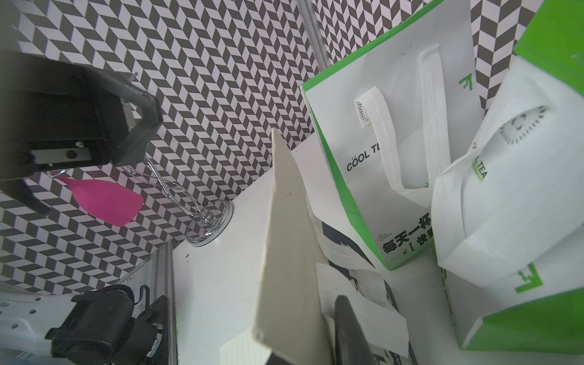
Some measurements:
The difference in camera distance, the point at (x=287, y=109) minus the point at (x=449, y=313), is 44.0 cm.
In the depth comparison of the point at (x=89, y=78) and the point at (x=303, y=139), the closer one is the point at (x=89, y=78).
The distance between the camera and the point at (x=498, y=171) comes out to 11.8 cm.
The distance between the camera and the point at (x=245, y=335) comes out to 33.1 cm.
